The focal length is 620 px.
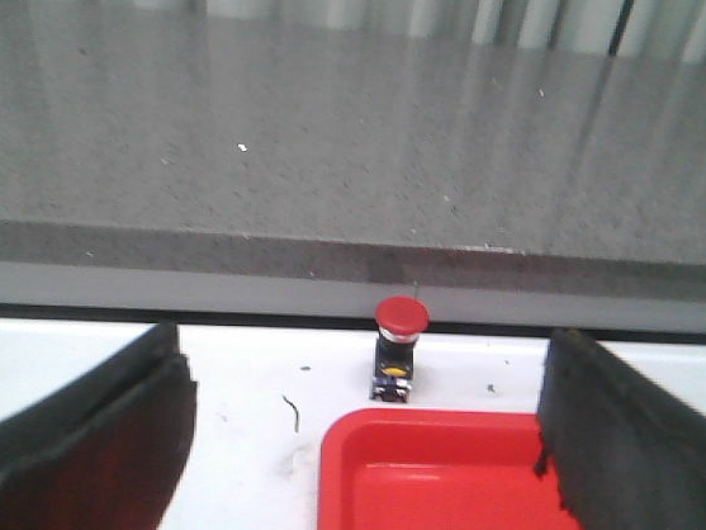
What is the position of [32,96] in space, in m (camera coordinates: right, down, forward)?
(-0.331, -0.174, 0.650)

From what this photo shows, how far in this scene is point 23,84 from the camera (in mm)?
678

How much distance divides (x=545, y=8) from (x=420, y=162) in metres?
0.59

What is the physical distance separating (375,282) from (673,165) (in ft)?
1.27

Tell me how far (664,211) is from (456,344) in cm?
23.6

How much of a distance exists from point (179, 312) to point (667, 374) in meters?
0.41

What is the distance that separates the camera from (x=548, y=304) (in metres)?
0.54

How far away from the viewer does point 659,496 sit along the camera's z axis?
0.08 m

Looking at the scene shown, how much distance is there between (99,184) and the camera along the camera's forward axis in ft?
1.69

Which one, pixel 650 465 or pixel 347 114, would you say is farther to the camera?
pixel 347 114

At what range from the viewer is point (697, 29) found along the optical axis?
1.03 m

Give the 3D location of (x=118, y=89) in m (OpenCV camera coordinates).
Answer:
(-0.259, -0.195, 0.691)

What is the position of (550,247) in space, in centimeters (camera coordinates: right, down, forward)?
(16.0, -1.4, 49.9)

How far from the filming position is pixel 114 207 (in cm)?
48.9

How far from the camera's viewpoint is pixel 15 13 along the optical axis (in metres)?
0.91

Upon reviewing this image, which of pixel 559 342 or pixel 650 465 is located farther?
pixel 559 342

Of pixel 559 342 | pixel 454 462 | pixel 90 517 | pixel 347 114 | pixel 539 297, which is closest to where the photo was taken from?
pixel 90 517

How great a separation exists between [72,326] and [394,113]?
0.41m

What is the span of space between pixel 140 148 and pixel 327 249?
0.719 ft

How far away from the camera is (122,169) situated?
54.0cm

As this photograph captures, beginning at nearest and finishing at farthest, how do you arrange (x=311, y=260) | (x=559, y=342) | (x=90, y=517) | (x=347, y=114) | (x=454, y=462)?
(x=90, y=517) < (x=559, y=342) < (x=454, y=462) < (x=311, y=260) < (x=347, y=114)

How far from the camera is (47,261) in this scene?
1.599 ft

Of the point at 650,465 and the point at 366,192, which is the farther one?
the point at 366,192
